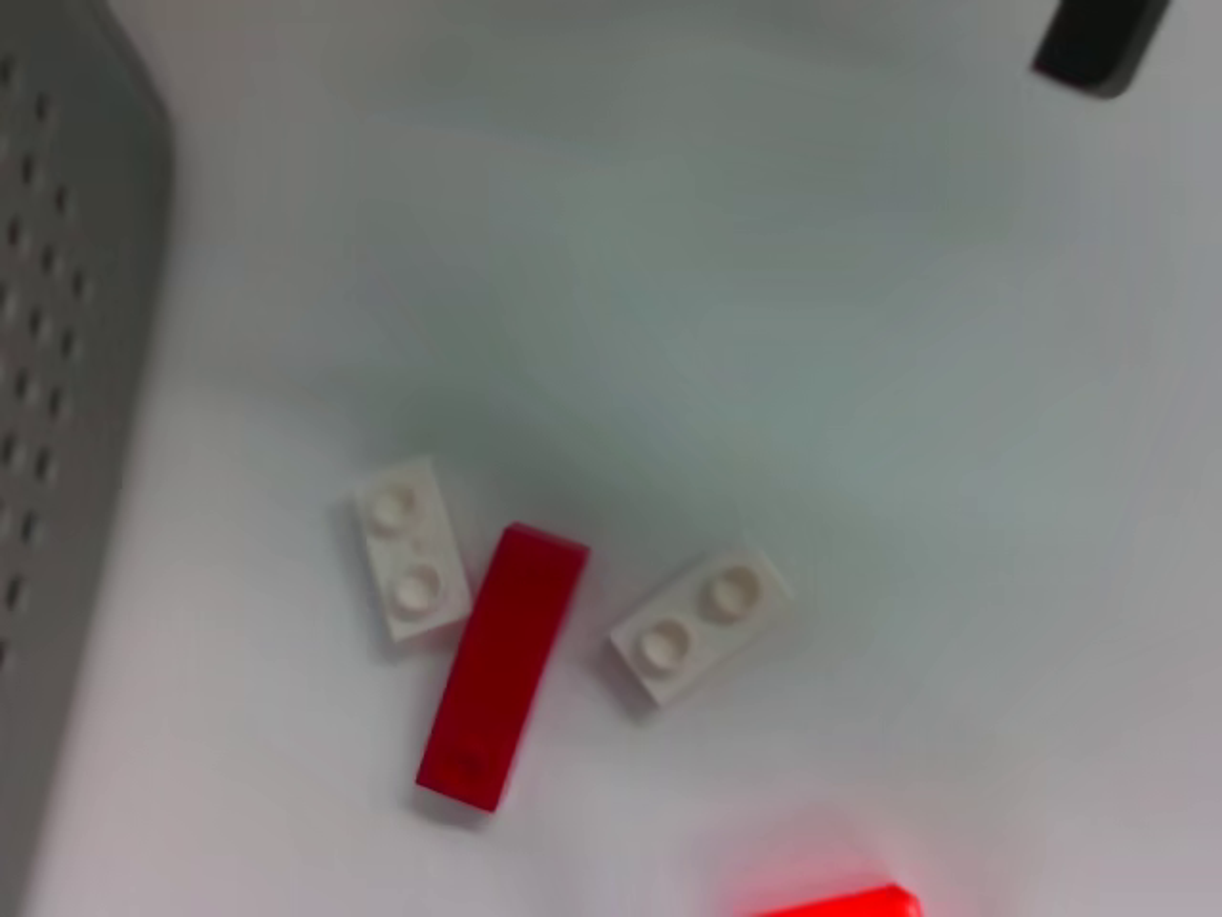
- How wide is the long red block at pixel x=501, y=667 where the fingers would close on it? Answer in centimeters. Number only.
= 1.6
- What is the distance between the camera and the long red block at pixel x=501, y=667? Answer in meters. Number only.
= 0.202
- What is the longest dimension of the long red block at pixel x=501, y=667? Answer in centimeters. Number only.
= 4.9
